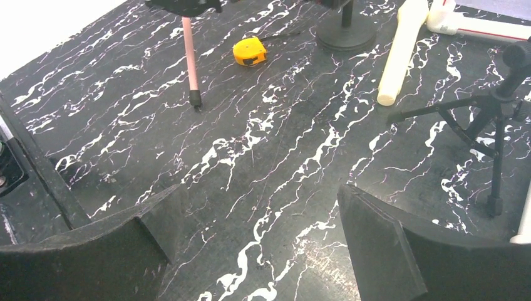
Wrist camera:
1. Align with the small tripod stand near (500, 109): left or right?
right
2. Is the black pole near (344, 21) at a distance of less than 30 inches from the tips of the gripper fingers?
yes
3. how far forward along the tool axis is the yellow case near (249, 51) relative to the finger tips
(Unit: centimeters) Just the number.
38.0
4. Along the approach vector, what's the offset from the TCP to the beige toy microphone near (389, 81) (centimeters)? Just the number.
25.5
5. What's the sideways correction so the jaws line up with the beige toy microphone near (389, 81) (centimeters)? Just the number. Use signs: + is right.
+18.9
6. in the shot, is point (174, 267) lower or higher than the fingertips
lower
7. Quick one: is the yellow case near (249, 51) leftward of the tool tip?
yes
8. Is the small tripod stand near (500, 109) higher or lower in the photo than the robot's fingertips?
higher
